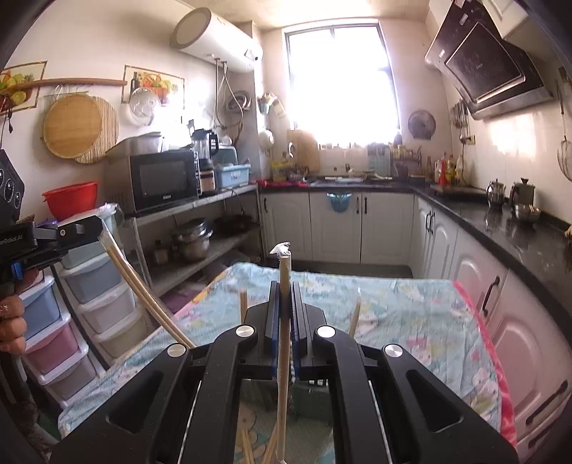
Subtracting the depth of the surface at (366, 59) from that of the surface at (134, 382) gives -5ft.
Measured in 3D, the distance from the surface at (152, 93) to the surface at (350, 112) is 6ft.
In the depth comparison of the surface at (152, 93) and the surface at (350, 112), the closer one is the surface at (152, 93).
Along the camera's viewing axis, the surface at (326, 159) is 7ft out.
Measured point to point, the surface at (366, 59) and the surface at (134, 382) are 9ft apart.
